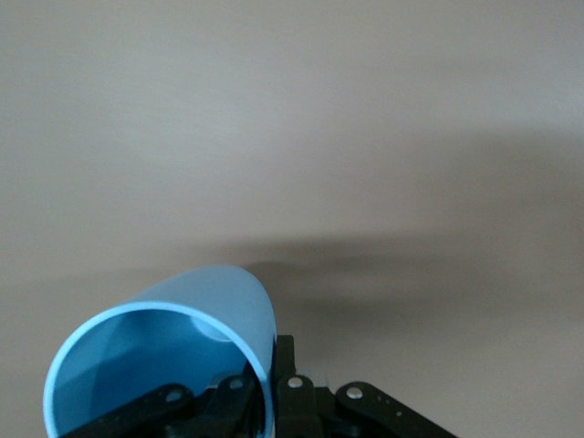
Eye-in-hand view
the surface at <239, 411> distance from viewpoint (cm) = 10.1
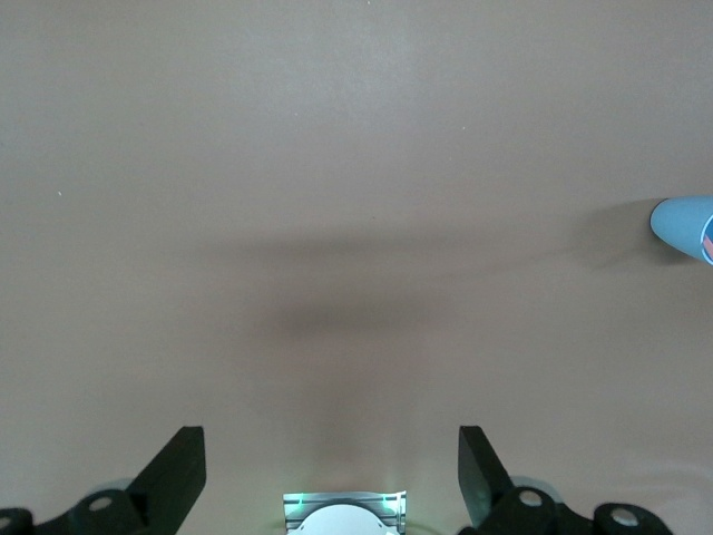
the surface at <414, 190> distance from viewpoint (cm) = 53.5
